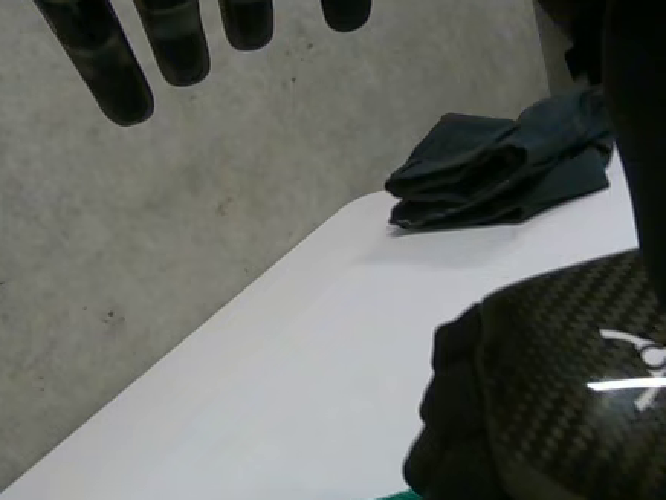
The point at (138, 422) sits 57.5 centimeters from the camera.
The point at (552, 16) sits 165.8 centimeters from the camera.
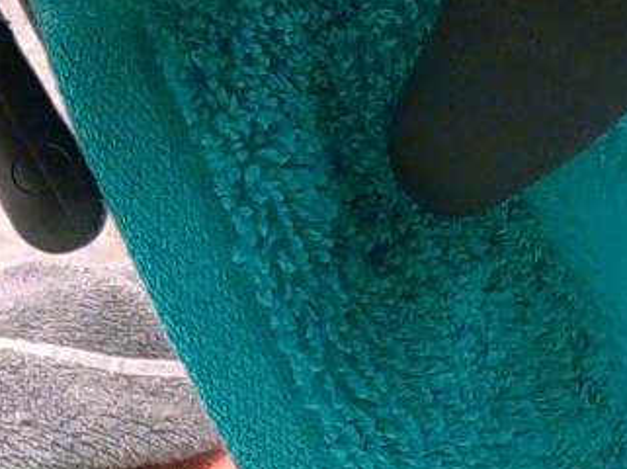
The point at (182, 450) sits 30.8 centimeters from the camera.
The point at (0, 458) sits 24.9 centimeters from the camera.
